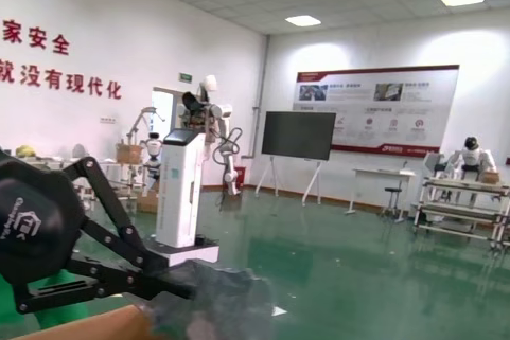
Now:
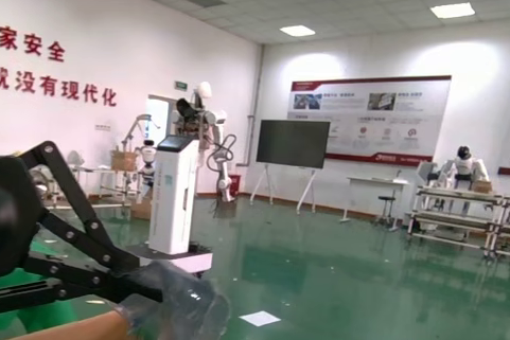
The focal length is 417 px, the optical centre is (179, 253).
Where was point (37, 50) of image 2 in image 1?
[42, 43]
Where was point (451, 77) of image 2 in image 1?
[458, 67]
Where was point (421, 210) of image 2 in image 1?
[427, 201]
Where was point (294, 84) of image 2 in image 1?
[299, 75]
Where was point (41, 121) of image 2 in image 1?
[47, 114]
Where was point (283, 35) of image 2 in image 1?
[289, 25]
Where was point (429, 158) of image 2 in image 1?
[436, 149]
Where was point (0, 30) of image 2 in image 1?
[5, 23]
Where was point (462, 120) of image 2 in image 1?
[470, 110]
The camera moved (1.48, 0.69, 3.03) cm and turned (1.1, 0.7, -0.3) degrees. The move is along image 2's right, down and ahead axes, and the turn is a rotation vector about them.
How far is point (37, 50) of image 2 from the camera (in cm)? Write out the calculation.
In image 1: (42, 43)
Lens distortion: small
With the camera's turn undone = (42, 43) rotated by (-1.1, -0.7, 0.3) degrees = (39, 51)
Shift in x = 39 - 37 = 2 px, too small to triangulate
Estimated depth ~ 576.2 cm
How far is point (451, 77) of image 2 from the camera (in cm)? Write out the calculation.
In image 1: (458, 67)
Lens distortion: small
With the camera's turn undone = (458, 67) rotated by (-1.1, -0.7, 0.3) degrees = (449, 79)
Shift in x = 449 - 451 = -2 px, too small to triangulate
Estimated depth ~ 571.5 cm
